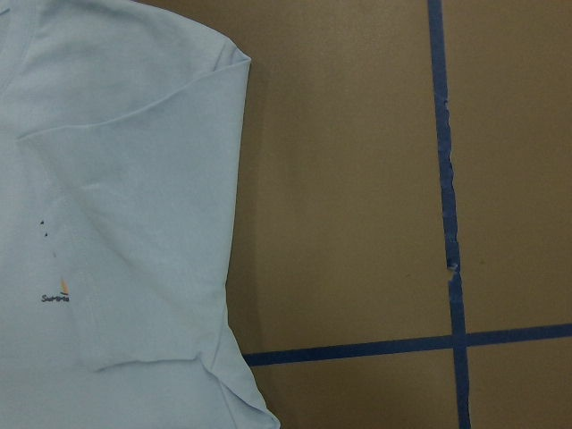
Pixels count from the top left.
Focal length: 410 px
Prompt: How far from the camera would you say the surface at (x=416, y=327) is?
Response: 30.8 cm

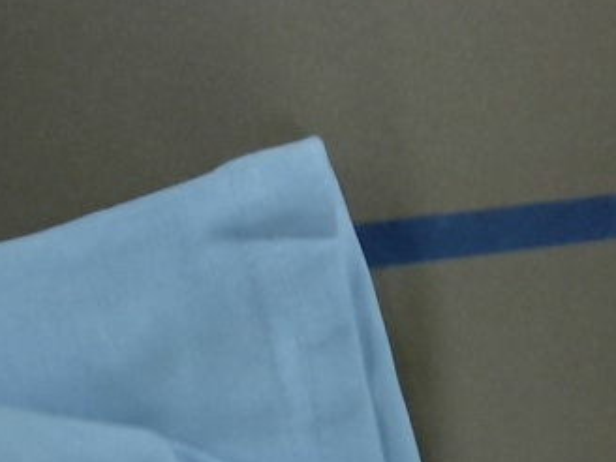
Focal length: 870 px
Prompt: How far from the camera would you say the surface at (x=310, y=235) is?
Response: 17.7 cm

